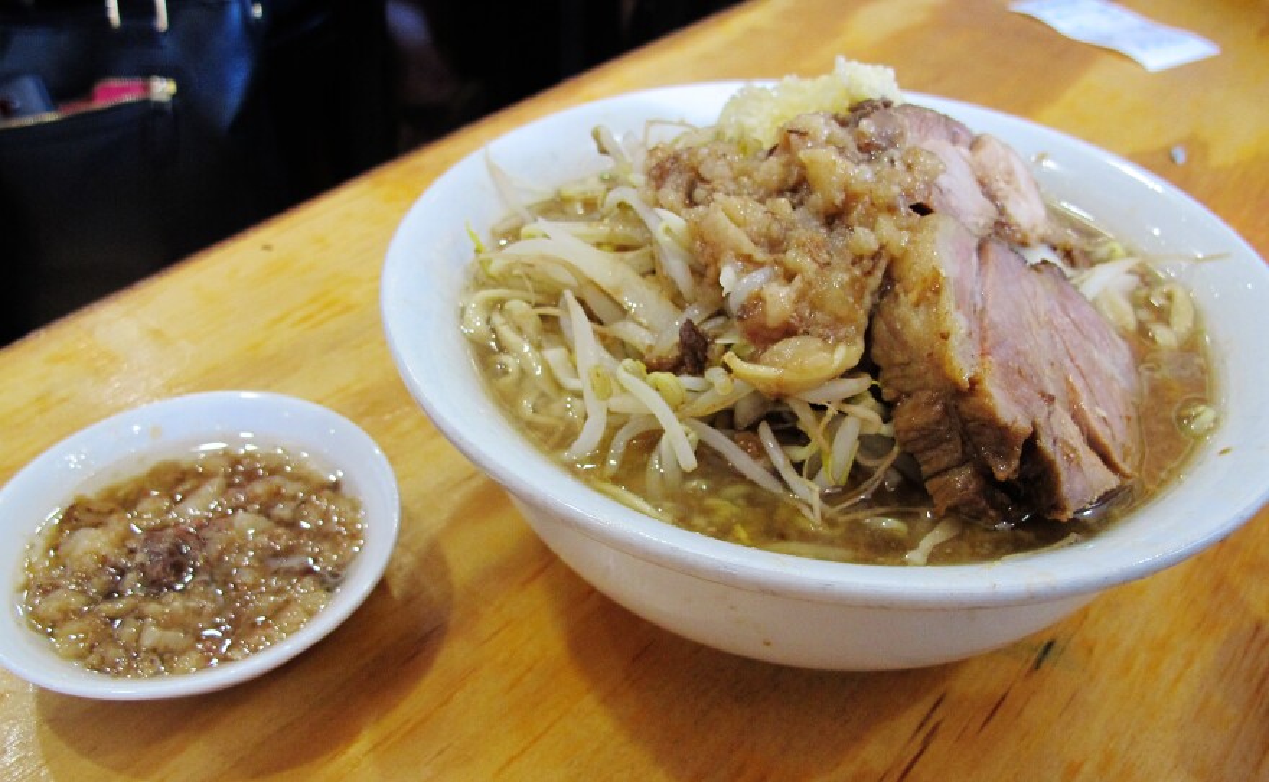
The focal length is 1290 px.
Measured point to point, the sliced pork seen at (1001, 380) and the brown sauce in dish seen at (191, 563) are 194 millimeters apart.
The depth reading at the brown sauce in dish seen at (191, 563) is 309 millimeters.
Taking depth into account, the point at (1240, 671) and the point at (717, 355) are 148 millimeters apart.
